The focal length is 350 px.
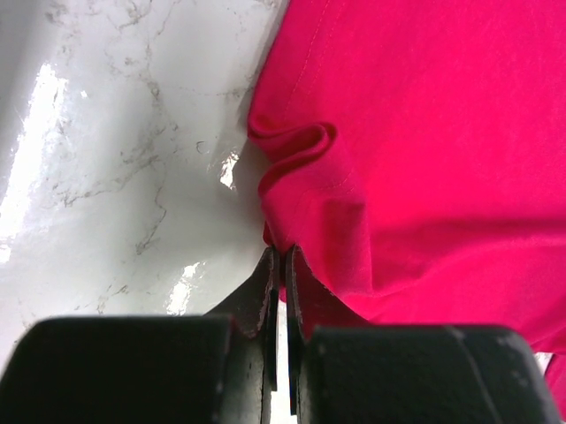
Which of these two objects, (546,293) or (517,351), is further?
(546,293)

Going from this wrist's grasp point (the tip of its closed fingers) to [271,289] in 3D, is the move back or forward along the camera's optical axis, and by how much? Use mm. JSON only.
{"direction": "back", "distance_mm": 52}

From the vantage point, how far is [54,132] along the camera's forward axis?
0.373 feet

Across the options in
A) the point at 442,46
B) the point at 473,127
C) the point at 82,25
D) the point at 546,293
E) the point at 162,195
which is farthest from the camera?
the point at 546,293

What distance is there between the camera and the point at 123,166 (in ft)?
0.413

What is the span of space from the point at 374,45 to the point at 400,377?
15.2 cm

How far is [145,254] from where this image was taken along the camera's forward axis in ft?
0.459

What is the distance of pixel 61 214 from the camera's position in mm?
122

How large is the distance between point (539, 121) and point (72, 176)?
25.0 cm

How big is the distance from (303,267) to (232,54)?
0.272 ft

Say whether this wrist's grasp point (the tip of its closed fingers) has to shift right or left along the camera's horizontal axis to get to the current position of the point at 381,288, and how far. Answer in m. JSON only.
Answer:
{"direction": "right", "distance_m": 0.052}

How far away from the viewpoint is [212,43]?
12.5 centimetres

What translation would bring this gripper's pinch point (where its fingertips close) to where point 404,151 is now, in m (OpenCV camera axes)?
(0.061, -0.050, 0.028)

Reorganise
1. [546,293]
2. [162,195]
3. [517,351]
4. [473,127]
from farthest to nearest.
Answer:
[546,293]
[473,127]
[162,195]
[517,351]

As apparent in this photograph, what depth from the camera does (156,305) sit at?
0.488 feet

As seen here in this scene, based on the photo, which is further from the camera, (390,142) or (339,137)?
(390,142)

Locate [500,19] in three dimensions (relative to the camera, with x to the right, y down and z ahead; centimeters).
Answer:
(10.7, -9.8, 17.3)

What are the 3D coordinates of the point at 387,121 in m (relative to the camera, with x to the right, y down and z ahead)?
(0.048, -0.045, 0.167)

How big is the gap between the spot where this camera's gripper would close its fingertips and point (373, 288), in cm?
6.3

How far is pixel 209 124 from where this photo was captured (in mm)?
133

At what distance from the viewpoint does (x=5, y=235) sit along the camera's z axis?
117 millimetres

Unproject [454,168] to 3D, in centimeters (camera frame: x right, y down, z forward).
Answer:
(9.4, -2.6, 19.6)

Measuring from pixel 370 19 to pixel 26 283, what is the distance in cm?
17.1

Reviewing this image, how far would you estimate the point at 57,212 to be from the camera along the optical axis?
122mm

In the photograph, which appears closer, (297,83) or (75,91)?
(75,91)

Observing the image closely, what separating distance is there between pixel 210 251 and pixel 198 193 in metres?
0.027

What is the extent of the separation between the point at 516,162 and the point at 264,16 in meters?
0.180
